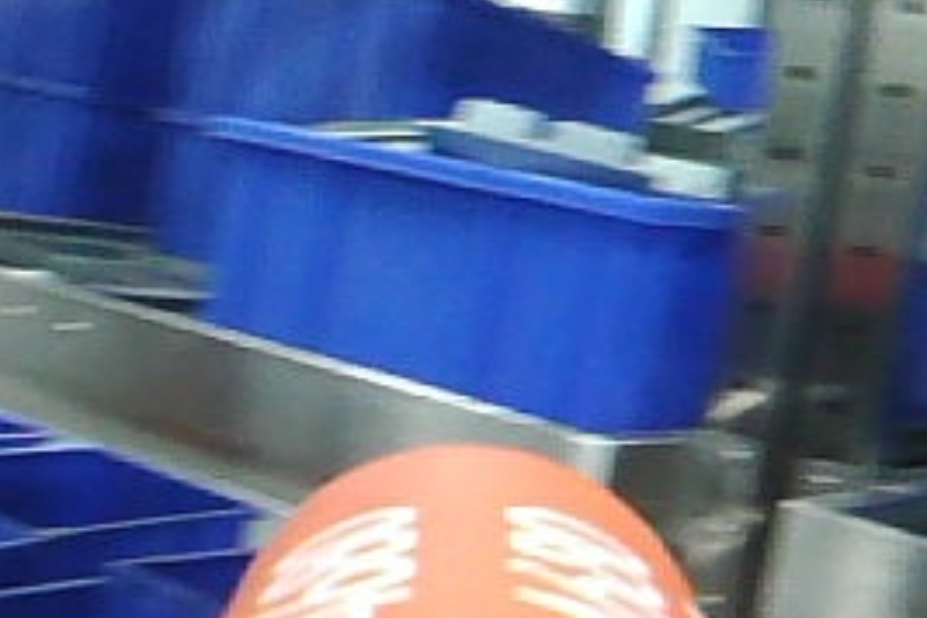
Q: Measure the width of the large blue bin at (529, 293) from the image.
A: About 15 cm.
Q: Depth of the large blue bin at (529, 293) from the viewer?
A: Close to 113 cm.
